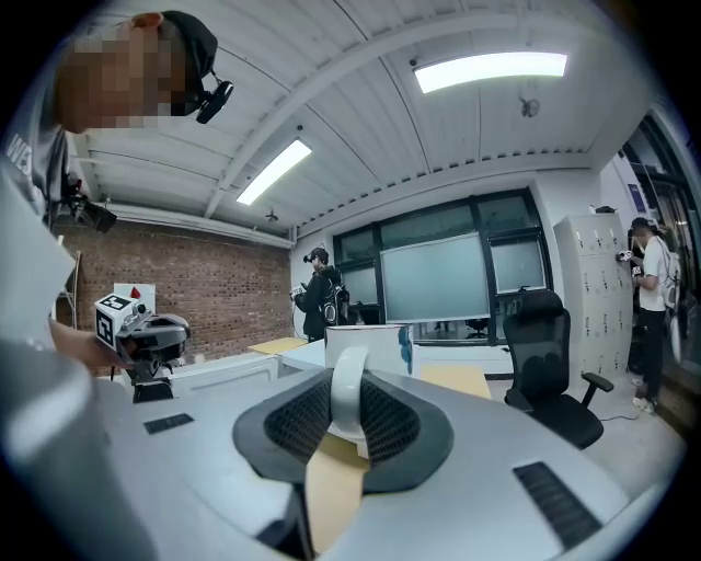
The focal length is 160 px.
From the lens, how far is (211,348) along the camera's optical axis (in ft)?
7.42

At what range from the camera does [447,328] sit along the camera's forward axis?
93.26 inches

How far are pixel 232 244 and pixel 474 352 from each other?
4.40 meters

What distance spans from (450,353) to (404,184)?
8.645 ft

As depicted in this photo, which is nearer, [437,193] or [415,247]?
[437,193]

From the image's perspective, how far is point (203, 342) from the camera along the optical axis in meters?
2.16

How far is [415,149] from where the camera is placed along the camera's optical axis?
1.66 meters

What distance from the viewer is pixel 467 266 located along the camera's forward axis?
221.0 cm

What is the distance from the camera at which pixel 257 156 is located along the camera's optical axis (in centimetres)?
153.8

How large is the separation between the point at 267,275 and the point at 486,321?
4.09 metres

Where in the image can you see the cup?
[378,345]

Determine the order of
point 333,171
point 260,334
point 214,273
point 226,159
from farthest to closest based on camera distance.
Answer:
point 260,334 → point 214,273 → point 333,171 → point 226,159

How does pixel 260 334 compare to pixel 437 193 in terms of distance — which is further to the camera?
pixel 260 334

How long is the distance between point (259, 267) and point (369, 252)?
89.74 inches

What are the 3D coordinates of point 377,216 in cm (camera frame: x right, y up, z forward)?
(51.5, 121.8, 281.7)

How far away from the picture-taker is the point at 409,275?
270.4cm

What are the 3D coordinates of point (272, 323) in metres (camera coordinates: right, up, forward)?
(-1.627, -0.838, 3.319)

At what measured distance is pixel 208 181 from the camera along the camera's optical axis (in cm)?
168.3
